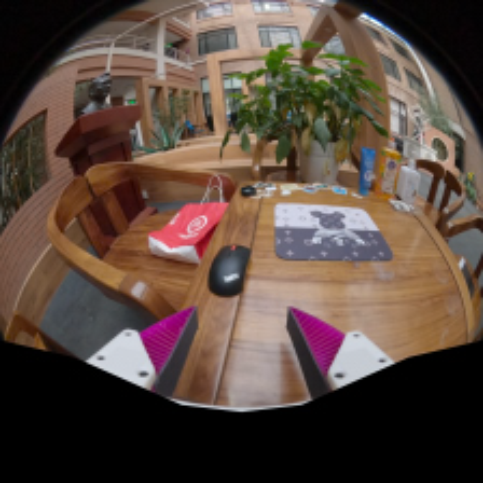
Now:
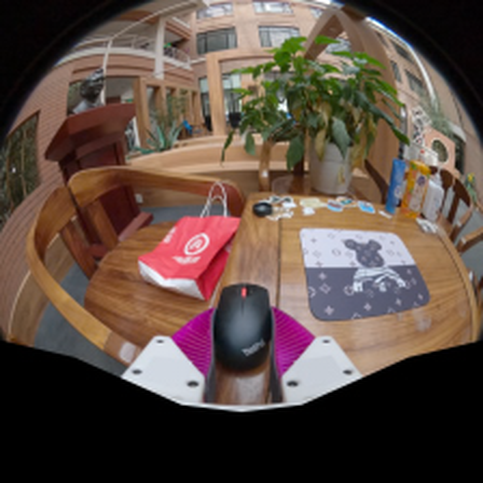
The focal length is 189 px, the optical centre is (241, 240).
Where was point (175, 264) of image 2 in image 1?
[179, 238]
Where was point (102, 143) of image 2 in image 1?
[111, 142]
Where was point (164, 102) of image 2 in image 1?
[167, 102]
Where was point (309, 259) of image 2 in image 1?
[279, 222]
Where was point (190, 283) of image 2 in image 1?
[191, 248]
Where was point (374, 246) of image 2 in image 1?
[337, 216]
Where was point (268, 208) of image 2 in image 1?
[253, 190]
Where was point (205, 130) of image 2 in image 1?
[208, 130]
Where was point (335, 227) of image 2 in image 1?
[306, 203]
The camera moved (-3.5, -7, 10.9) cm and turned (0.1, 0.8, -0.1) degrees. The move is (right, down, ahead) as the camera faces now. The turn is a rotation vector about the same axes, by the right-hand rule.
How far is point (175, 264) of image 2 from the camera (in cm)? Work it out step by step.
Same point in image 1: (179, 238)
Lens distortion: small
Corrected for the turn = (179, 238) rotated by (-0.1, -0.8, 0.1) degrees = (176, 238)
Parallax in y = 238 - 264 = -26 px
Pixels from centre = 238 - 240 = -2 px
Depth = (focal length * move down - pixels from centre * move ahead) / parallax = (189 * (-7) - (-2) * 10.9) / (-26) = (-1323 - (-21.8)) / (-26) = -1301.2 / (-26) = 50.0 cm
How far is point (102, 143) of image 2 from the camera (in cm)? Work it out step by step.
Same point in image 1: (111, 142)
Lens distortion: too large to triangulate
Depth ≈ 87.2 cm
